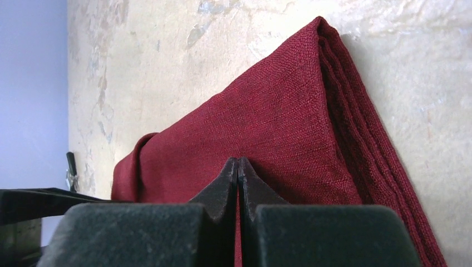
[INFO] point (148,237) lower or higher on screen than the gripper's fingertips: Lower
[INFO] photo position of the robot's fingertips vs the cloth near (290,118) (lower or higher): Lower
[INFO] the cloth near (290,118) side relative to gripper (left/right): Right
